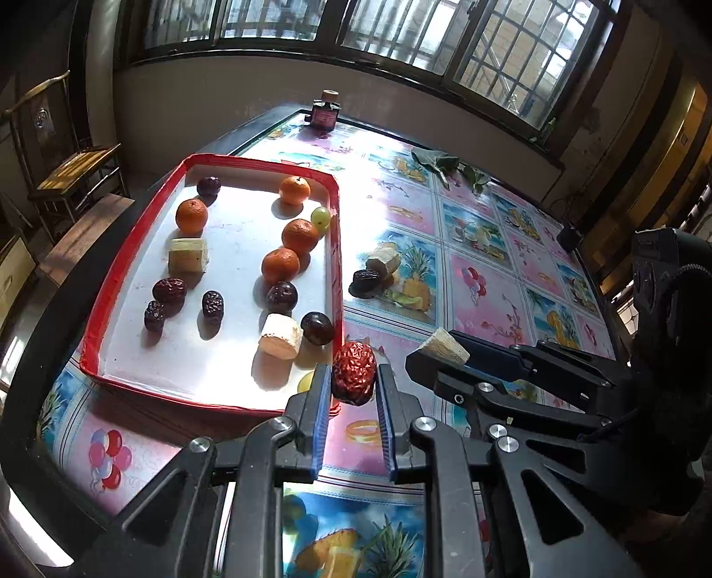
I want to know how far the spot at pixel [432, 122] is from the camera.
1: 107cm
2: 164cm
1
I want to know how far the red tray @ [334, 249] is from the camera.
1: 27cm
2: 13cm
1
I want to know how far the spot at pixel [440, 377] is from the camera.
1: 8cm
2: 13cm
2
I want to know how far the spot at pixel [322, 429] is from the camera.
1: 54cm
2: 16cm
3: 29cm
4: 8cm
4
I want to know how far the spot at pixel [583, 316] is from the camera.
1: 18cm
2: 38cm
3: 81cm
2
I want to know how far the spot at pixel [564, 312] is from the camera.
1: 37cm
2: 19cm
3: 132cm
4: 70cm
1
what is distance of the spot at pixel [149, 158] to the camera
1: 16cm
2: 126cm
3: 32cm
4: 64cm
2
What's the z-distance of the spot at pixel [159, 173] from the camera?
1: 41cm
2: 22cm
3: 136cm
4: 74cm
3
